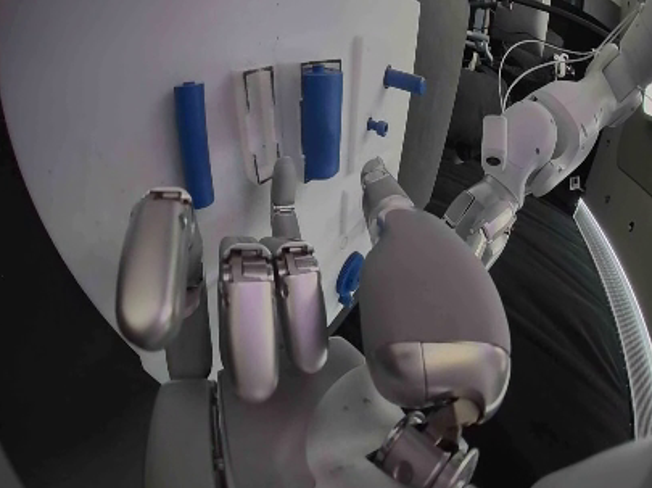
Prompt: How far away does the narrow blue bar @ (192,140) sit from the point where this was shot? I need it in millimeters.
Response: 87 mm

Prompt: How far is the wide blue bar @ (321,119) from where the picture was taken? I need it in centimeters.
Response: 12.9 cm

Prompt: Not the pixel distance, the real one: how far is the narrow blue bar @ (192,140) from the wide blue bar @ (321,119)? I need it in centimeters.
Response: 7.5 cm

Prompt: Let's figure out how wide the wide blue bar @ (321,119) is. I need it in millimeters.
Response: 25 mm

